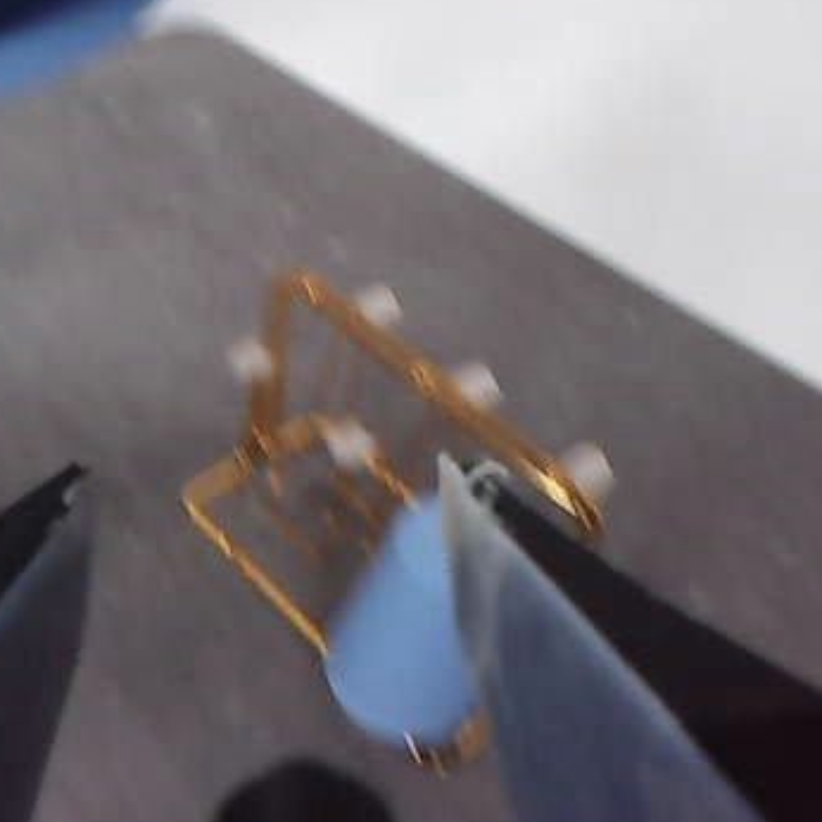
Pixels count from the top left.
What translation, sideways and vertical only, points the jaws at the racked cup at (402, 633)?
right by 5.4 cm, then down by 26.3 cm
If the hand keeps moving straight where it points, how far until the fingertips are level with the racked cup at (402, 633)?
roughly 29.5 cm
